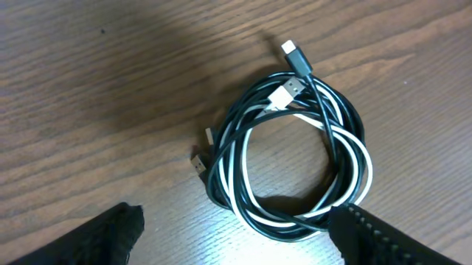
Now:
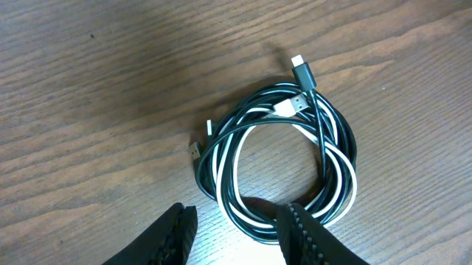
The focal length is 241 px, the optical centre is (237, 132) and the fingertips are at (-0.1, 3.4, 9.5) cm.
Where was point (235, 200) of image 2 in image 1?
[251, 206]
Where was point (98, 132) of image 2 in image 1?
[113, 135]
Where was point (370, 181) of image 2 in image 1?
[394, 178]
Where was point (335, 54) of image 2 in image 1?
[356, 48]
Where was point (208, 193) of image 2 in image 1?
[221, 204]
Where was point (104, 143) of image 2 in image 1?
[119, 146]
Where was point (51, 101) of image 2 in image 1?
[61, 103]
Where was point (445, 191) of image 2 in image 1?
[466, 187]
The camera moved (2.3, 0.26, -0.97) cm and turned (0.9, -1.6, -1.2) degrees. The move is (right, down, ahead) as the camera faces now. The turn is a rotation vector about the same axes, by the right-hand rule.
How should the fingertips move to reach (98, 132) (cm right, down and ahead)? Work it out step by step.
Same point in image 1: (113, 135)
Lens distortion: small
With the camera's turn undone = (113, 135) rotated by (-0.9, 1.6, 1.2) degrees = (121, 136)
Disparity in x = 121 − 98 = 23 px
Pixels from centre = 121 − 237 = -116 px
Depth = (focal length × move right − pixels from centre × move ahead) ÷ disparity = (241 × 2.3 − (-116) × (-0.97)) ÷ 23 = (554.3 − 112.52) ÷ 23 = 441.78 ÷ 23 = 19.2 cm
Right of the camera = (x − centre x) × depth ÷ focal length = (98 − 237) × 19.2 ÷ 241 = -11.1 cm
Down from the camera = (y − centre y) × depth ÷ focal length = (132 − 132) × 19.2 ÷ 241 = 0.0 cm
From the fingertips = (right, down, depth) − fingertips = (-11.1, 0.0, 19.2) − (-0.1, 3.4, 9.5) = (-11.0, -3.4, 9.7) cm
Between the fingers? no
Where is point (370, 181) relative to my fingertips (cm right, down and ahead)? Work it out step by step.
Same point in image 1: (394, 178)
Lens distortion: small
With the camera's turn undone = (394, 178) rotated by (-0.9, 1.6, 1.2) degrees = (403, 186)
Disparity in x = 403 − 370 = 33 px
Pixels from centre = 403 − 237 = 166 px
Depth = (focal length × move right − pixels from centre × move ahead) ÷ disparity = (241 × 2.3 − 166 × (-0.97)) ÷ 33 = (554.3 − (-161.02)) ÷ 33 = 715.32 ÷ 33 = 21.7 cm
Right of the camera = (x − centre x) × depth ÷ focal length = (370 − 237) × 21.7 ÷ 241 = 12.0 cm
Down from the camera = (y − centre y) × depth ÷ focal length = (181 − 132) × 21.7 ÷ 241 = 4.4 cm
From the fingertips = (right, down, depth) − fingertips = (12.0, 4.4, 21.7) − (-0.1, 3.4, 9.5) = (12.1, 1.0, 12.2) cm
Between the fingers? no
